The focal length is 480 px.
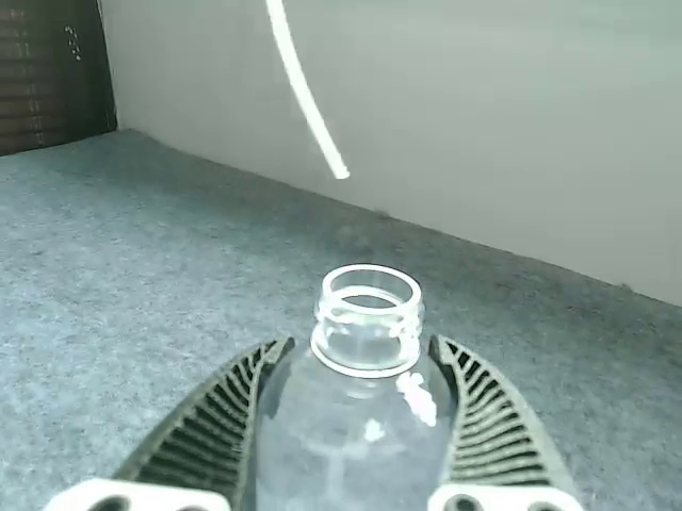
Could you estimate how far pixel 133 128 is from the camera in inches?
28.09

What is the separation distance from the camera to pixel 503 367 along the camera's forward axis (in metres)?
0.331

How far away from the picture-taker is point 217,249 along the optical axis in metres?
0.442

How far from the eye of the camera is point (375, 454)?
3.67 inches

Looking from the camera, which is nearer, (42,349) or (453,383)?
(453,383)

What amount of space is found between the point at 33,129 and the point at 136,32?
0.195 metres

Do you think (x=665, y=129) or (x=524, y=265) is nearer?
(x=665, y=129)

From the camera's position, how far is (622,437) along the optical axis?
0.286 meters

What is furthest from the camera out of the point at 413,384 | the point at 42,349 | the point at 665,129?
the point at 665,129

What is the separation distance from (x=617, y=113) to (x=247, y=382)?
0.398m

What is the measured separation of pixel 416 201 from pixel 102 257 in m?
0.306

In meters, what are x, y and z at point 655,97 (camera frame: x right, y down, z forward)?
(0.234, -0.123, 0.373)

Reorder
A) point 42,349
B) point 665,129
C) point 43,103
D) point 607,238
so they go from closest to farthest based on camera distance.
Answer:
point 42,349, point 665,129, point 607,238, point 43,103

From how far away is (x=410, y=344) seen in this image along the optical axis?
103 millimetres

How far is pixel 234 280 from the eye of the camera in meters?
0.400

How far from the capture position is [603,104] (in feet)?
1.290

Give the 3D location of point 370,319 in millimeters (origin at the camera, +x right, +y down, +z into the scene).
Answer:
(3, 13, 97)

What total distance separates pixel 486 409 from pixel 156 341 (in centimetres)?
28.4

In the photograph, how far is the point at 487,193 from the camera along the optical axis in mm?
470

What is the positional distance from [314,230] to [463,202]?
6.04 inches

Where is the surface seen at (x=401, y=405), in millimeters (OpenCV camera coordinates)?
(10, 30, 98)

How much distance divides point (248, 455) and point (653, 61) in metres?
0.415

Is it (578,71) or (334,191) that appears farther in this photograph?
(334,191)
